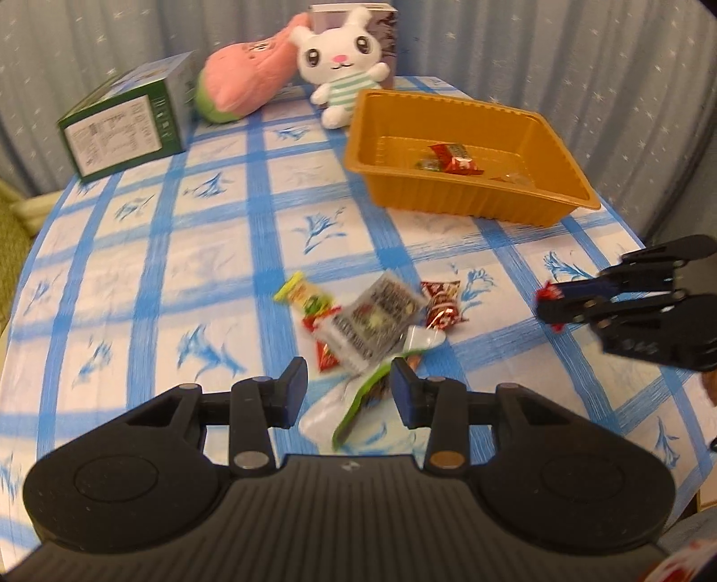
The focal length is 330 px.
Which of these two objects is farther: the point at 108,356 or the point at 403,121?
the point at 403,121

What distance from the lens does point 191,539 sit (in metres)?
0.037

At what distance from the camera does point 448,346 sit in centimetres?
25.0

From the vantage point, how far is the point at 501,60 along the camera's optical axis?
623mm

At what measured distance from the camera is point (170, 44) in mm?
572

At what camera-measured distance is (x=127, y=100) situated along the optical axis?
1.136ft

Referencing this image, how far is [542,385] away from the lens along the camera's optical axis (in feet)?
0.737

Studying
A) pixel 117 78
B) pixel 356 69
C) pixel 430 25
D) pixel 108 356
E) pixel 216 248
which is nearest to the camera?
pixel 108 356

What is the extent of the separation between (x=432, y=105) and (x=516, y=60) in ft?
1.544

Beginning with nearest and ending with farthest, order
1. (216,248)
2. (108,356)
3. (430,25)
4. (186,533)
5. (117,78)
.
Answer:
(186,533) → (108,356) → (216,248) → (117,78) → (430,25)

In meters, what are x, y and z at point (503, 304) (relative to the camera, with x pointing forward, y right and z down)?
(0.275, 0.136, 0.019)

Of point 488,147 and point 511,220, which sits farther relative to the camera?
point 488,147

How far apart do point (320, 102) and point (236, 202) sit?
213 mm

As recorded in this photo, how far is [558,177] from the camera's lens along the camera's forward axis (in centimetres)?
33.8

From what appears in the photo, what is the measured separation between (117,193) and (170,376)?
0.318 meters

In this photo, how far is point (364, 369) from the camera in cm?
20.8

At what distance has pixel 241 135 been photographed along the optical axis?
46.4 cm

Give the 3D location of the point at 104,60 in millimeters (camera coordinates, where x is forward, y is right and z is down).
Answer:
(532, -632, -574)

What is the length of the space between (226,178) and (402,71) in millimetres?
557

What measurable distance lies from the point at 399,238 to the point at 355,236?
4.3cm

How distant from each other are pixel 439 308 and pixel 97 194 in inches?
19.62

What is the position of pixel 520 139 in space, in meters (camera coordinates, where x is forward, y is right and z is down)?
(0.412, 0.250, -0.211)

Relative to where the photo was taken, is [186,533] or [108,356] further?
[108,356]
